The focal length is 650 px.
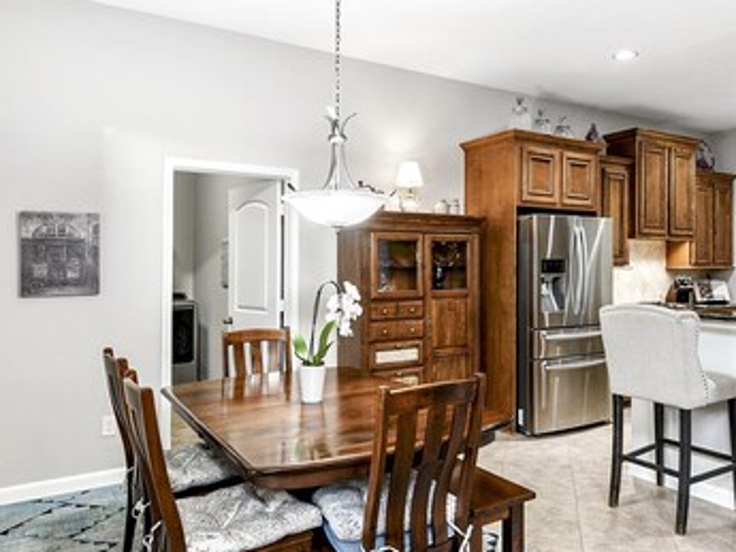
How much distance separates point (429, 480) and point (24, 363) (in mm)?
2724

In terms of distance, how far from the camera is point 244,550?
2.02 meters

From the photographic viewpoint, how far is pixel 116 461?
4052 mm

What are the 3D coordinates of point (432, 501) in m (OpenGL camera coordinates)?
(0.21, -0.72, -2.09)

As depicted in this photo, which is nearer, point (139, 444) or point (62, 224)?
point (139, 444)

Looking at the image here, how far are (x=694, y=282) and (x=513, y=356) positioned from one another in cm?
310

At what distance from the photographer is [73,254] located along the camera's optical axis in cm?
386

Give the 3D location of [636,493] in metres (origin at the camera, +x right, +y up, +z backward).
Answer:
(1.53, -1.23, -3.58)

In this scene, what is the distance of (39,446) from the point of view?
12.6 ft

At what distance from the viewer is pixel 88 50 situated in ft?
12.6

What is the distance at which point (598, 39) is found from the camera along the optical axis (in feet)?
13.8

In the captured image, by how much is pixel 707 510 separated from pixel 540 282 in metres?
1.93

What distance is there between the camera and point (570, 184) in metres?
5.09

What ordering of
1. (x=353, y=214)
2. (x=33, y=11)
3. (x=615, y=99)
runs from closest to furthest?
(x=353, y=214) < (x=33, y=11) < (x=615, y=99)

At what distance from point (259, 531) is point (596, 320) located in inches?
145

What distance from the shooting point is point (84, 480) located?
3929 millimetres

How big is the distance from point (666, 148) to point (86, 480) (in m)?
5.46

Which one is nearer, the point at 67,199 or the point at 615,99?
the point at 67,199

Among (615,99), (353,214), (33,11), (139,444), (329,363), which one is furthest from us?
(615,99)

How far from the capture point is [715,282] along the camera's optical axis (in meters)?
6.82

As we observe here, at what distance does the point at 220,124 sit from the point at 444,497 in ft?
9.86

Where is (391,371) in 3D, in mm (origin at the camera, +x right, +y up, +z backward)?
(182, -664, -4552)

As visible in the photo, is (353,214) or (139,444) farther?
(353,214)
